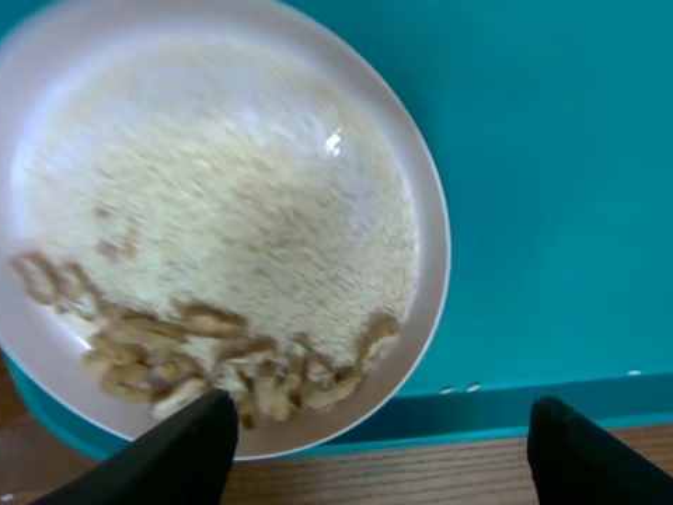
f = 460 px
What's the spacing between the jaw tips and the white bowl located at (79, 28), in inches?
Approximately 6 in.
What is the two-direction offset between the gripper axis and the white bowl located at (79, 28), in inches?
Shift 4 in left and 3 in up.
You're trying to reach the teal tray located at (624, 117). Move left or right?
That's right.
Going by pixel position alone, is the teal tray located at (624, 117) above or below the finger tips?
The teal tray located at (624, 117) appears above the finger tips in the frame.
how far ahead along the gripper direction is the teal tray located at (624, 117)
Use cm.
10 cm ahead.
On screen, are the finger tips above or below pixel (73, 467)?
The finger tips appear above pixel (73, 467) in the photo.
